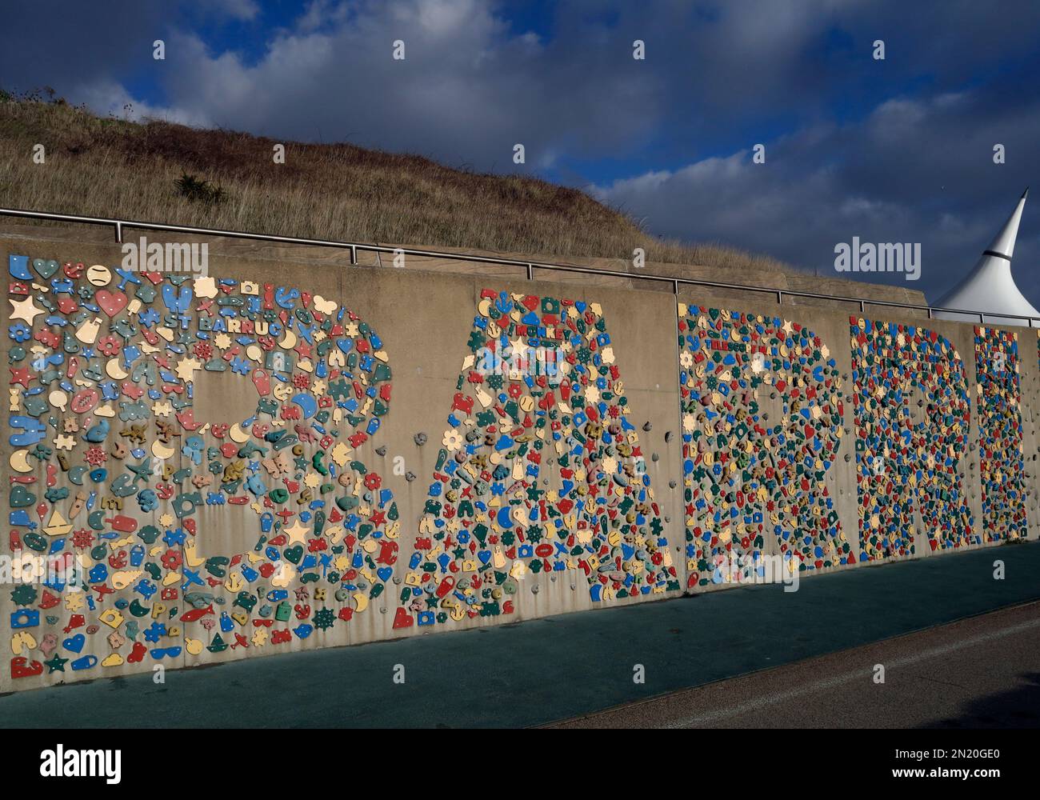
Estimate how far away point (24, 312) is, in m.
6.793
